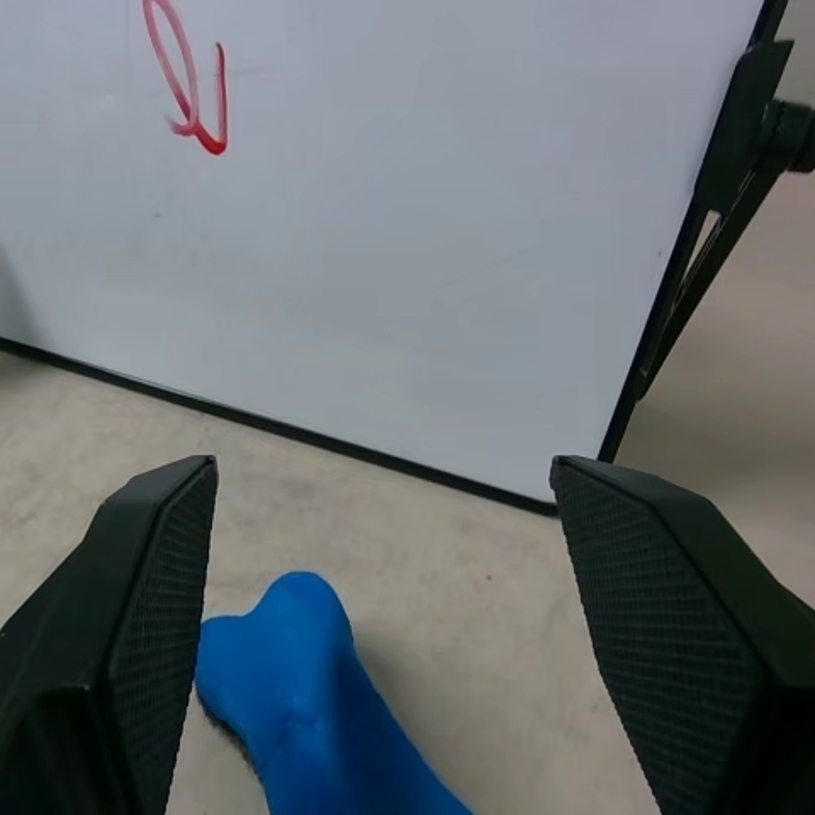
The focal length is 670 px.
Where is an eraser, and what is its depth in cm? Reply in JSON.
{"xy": [304, 688], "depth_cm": 13.7}
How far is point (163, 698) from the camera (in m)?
0.072
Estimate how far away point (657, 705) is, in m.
0.075
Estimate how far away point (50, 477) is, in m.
0.218
